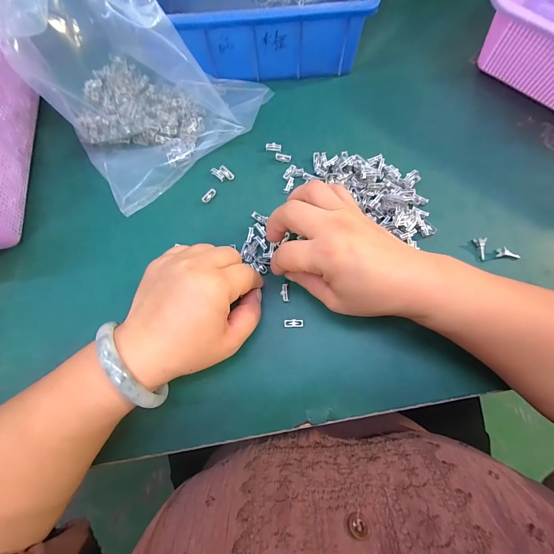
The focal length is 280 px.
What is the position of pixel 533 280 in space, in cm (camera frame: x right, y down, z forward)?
(23.4, 0.3, 25.6)

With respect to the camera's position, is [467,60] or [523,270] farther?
[467,60]

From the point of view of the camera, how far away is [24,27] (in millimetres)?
188

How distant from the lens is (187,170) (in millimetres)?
298

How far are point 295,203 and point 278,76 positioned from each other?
0.701 ft

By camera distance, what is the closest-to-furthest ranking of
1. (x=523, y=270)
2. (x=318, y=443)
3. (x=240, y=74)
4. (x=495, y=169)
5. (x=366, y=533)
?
(x=366, y=533) → (x=318, y=443) → (x=523, y=270) → (x=495, y=169) → (x=240, y=74)

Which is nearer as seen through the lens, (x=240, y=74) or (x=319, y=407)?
(x=319, y=407)

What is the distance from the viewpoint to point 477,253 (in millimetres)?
264

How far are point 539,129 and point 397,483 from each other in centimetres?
37.1

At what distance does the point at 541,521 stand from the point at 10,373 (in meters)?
0.39

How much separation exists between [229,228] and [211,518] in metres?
0.23

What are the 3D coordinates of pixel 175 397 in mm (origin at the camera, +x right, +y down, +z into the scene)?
(-82, 99, 228)

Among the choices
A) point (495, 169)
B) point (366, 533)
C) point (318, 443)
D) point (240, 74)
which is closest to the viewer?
point (366, 533)

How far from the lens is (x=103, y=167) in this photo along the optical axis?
0.949 feet

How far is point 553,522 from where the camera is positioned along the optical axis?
14.9cm

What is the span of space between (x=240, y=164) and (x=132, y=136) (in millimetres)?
122

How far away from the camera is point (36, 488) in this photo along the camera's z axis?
0.551 ft

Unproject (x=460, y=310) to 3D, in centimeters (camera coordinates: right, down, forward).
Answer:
(12.1, 2.2, 18.4)

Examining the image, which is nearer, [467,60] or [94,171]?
[94,171]

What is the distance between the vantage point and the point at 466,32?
34.9 cm

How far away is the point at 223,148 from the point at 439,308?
0.847 ft

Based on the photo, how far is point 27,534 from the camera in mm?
176

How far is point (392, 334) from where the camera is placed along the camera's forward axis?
245mm
